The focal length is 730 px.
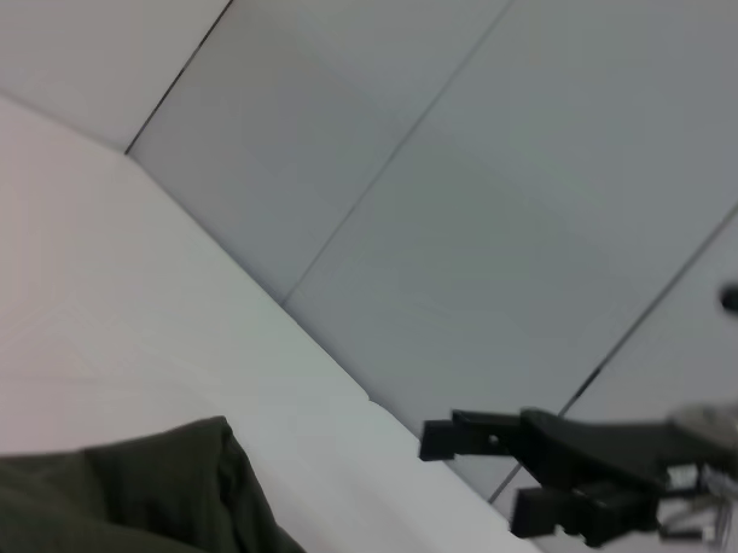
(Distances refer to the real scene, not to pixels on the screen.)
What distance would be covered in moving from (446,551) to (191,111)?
0.751 m

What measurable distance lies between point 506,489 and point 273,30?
0.706m

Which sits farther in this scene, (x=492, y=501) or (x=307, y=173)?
(x=307, y=173)

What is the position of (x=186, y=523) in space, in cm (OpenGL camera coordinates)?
(-8.3, -11.3, -33.7)

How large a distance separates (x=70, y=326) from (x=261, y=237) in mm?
497

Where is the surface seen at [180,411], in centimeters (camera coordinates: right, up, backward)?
(-14.1, -10.1, -55.1)

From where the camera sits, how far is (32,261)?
0.604 meters

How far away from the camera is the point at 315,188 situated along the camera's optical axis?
1010 millimetres

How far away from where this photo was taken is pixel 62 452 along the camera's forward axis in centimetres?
38.7

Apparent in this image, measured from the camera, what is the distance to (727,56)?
2.690 feet

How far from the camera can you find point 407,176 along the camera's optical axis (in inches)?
37.66

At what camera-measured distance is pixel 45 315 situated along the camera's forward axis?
539mm

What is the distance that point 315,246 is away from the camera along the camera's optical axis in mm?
997

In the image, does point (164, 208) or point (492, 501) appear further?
point (164, 208)

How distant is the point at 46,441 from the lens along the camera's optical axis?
1.346ft

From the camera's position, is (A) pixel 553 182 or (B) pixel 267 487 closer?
(B) pixel 267 487

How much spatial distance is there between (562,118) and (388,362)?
1.197ft
